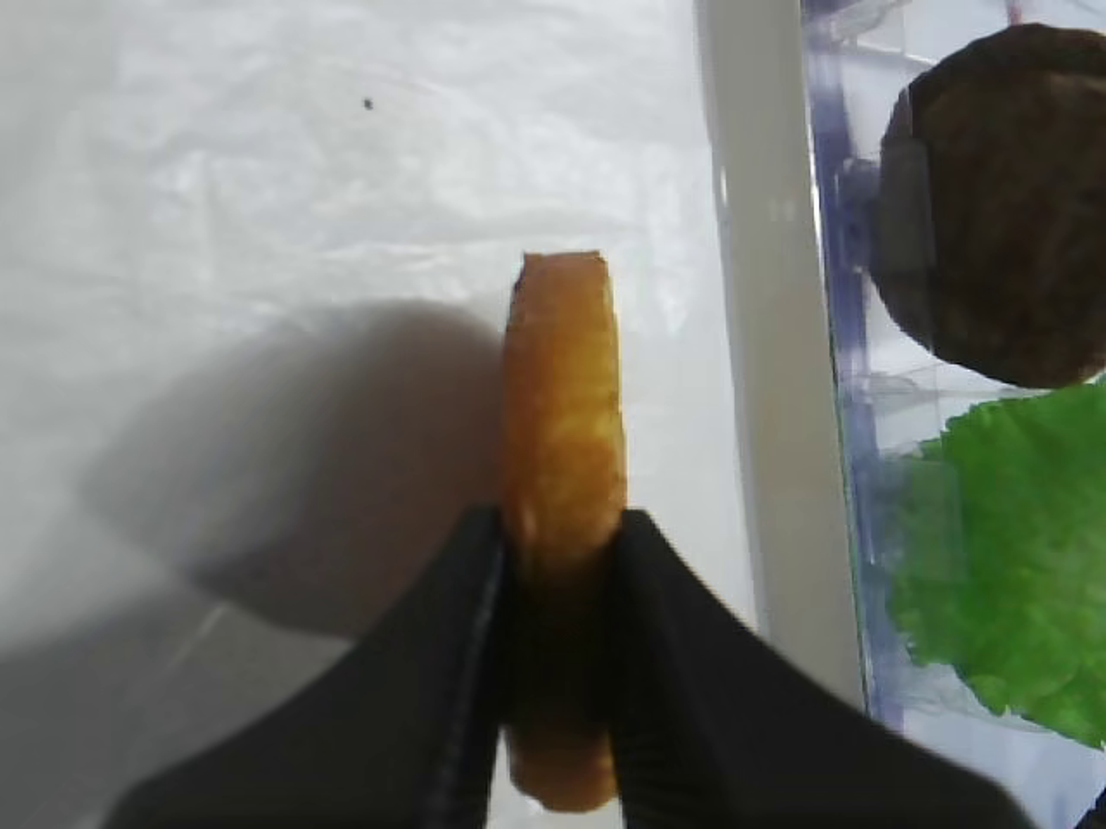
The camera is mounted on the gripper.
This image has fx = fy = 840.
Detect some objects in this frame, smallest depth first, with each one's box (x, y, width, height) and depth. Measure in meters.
- clear plastic container: [0, 0, 755, 829]; 0.156 m
- green lettuce: [888, 385, 218, 363]; 0.272 m
- clear plastic container: [804, 0, 302, 829]; 0.287 m

